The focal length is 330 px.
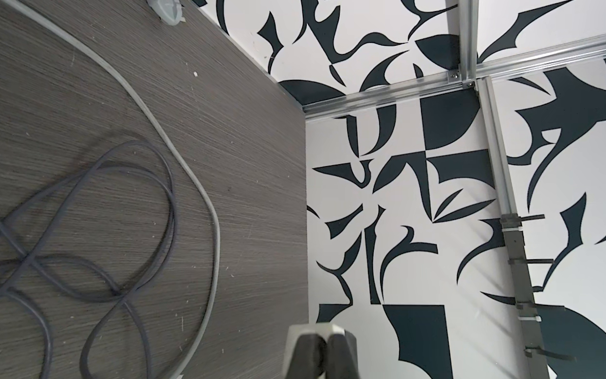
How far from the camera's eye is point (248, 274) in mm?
573

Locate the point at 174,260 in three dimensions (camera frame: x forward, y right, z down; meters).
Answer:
(0.431, -0.163, 0.084)

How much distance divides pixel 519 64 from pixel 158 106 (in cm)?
74.6

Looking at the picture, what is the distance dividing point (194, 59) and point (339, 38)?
0.309 m

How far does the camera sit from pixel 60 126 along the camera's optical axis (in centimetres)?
31.7

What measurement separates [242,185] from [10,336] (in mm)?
354

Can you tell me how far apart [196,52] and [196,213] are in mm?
233

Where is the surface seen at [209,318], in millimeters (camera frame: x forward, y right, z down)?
(474, -130, 168)

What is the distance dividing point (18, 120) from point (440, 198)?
734 mm

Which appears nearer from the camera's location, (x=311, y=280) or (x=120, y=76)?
(x=120, y=76)

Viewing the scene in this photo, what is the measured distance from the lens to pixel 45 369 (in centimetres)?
29.2

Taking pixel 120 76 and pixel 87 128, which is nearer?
pixel 87 128

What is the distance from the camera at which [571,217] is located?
2.076ft

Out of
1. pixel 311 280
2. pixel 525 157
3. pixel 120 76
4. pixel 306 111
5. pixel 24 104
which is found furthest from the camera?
pixel 306 111

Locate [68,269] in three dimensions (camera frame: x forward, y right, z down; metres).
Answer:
(0.316, -0.217, 0.068)

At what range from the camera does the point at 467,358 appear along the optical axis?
67.6 centimetres

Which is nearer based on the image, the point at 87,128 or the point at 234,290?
the point at 87,128

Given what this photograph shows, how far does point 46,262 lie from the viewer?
30.0cm

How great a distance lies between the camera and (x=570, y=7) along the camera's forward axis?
1.862 ft

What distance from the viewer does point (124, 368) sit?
1.174 feet

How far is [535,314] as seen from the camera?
0.615m

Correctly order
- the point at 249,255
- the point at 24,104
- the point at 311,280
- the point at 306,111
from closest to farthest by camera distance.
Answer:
the point at 24,104
the point at 249,255
the point at 311,280
the point at 306,111

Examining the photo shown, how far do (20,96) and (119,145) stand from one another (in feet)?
0.304
